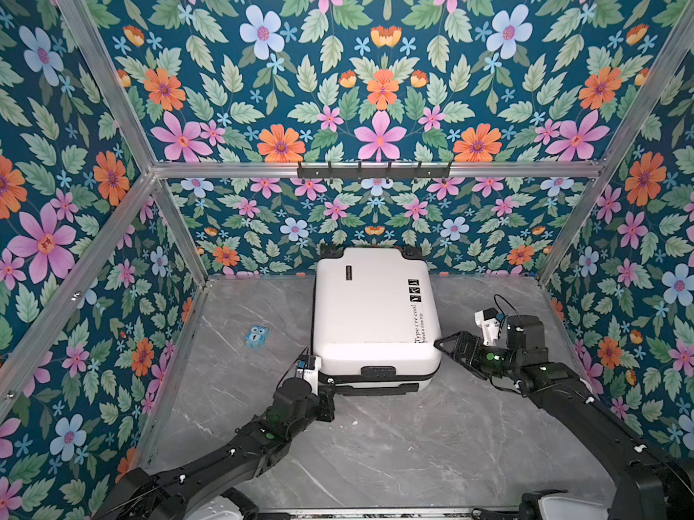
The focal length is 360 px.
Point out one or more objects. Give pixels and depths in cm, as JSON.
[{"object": "small teal owl toy", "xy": [256, 336], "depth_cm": 105.0}, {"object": "black hook rack", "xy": [329, 172], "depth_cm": 92.9}]
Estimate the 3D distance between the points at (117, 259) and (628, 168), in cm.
125.8
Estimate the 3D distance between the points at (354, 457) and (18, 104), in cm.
93.2
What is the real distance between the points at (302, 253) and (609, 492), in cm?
102.9
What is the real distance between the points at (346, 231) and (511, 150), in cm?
50.5
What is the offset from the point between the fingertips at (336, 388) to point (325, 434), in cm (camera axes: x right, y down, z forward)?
-2.8, 11.9, 2.4
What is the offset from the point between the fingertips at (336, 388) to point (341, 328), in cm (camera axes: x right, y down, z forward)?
1.3, -14.5, -2.7
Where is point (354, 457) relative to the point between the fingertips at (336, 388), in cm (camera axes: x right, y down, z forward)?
4.4, 16.4, -0.8
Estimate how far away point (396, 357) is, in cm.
81.5
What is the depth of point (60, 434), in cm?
69.2
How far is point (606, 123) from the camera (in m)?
0.873
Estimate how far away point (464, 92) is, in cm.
80.7
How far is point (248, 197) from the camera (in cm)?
102.1
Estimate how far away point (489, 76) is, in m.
0.788
